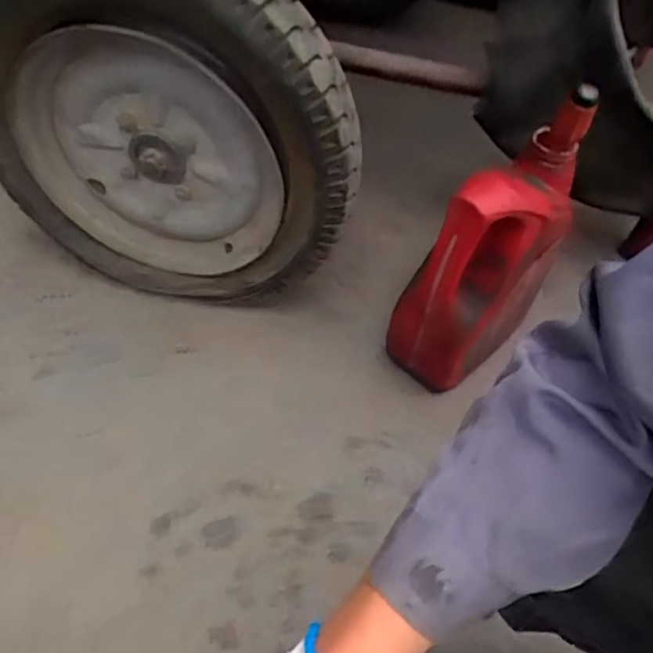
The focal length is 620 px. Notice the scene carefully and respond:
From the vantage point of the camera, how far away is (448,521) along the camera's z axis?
33.1 centimetres

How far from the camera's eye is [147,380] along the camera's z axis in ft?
2.564

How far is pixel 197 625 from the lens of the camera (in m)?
0.607

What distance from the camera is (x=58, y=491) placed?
2.248 feet

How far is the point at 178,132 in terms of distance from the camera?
0.723m

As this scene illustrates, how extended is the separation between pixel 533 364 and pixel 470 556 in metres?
0.117

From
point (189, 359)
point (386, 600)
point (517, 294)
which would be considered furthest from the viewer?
point (189, 359)

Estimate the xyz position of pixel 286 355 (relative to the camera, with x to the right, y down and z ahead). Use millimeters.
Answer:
(-53, 38, 810)

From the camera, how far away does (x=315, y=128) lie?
2.033 ft

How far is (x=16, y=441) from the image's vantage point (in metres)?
0.719

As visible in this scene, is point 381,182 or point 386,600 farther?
point 381,182

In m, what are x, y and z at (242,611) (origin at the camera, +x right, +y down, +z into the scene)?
(-0.084, 0.284, 0.618)

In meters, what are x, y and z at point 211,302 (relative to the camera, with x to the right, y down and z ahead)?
(-0.157, -0.033, 0.845)

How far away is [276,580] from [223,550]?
0.066m

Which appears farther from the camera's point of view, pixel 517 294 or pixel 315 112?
pixel 517 294

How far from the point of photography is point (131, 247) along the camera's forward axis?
84.2 centimetres

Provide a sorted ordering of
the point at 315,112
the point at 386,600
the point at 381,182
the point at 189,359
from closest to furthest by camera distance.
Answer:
the point at 386,600, the point at 315,112, the point at 189,359, the point at 381,182

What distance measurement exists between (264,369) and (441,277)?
26.8 centimetres

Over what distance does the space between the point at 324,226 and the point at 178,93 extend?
0.716 feet

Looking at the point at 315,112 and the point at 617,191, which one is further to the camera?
the point at 617,191

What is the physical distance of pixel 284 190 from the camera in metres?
0.715

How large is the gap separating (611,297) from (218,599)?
1.599ft

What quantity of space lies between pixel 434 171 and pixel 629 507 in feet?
3.339
